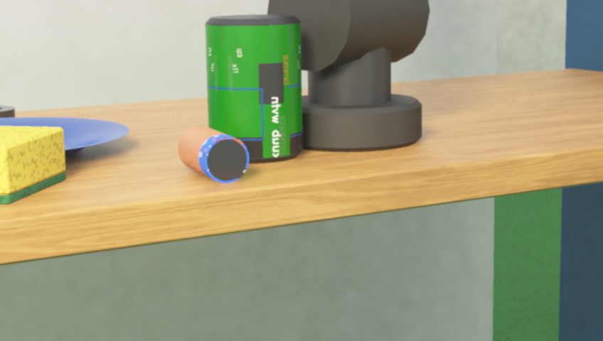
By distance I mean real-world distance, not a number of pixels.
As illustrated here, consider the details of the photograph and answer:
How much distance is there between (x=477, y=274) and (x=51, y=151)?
1088 millimetres

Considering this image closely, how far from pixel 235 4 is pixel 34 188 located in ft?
2.56

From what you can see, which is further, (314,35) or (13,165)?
(314,35)

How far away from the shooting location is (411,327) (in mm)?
1743

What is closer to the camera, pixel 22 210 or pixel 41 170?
pixel 22 210

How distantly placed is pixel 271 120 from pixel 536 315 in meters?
1.76

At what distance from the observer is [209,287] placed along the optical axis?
1.57 meters

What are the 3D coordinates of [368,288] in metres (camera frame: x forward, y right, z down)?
(1.695, 0.098, 0.172)

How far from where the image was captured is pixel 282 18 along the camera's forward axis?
87.6 centimetres

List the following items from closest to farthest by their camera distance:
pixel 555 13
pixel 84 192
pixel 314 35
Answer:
pixel 84 192
pixel 314 35
pixel 555 13

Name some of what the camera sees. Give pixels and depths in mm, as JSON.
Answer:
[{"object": "can", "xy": [256, 83], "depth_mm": 872}]

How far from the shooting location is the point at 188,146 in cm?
83.5

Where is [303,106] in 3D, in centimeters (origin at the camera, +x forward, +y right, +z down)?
(94.3, 0.2, -5.2)

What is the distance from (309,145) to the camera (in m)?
0.94

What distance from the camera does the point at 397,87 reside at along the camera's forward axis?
1384mm

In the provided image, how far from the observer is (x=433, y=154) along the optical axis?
0.91 meters

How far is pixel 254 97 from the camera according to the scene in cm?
87.4

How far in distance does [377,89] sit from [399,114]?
31mm
